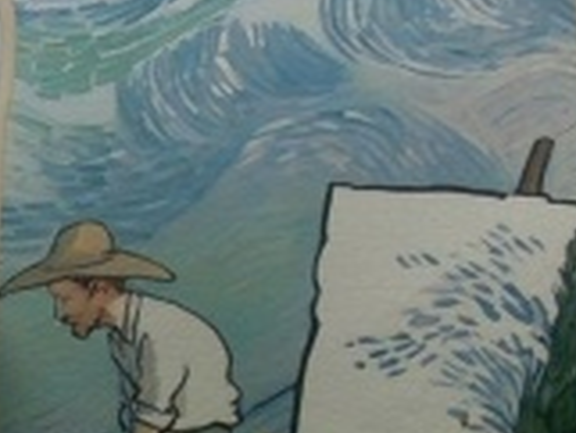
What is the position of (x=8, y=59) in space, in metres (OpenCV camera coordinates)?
(-0.033, -0.018, 0.089)

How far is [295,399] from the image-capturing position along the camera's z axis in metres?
0.079

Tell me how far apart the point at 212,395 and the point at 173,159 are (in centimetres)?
2.6

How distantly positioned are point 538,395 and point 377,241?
0.075 feet

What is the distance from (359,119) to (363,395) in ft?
0.099

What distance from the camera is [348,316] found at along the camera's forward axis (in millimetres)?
82

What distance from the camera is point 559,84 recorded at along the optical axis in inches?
3.57

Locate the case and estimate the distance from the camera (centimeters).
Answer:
[280, 180], 8.5 centimeters

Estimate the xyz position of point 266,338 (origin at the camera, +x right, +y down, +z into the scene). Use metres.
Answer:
(-0.002, 0.013, 0.081)

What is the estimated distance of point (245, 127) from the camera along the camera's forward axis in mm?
87

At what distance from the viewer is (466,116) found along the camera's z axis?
89 millimetres

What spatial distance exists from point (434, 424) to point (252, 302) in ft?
0.074

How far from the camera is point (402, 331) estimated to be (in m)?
0.082

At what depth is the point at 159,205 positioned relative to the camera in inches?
3.30

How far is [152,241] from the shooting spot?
0.272 feet
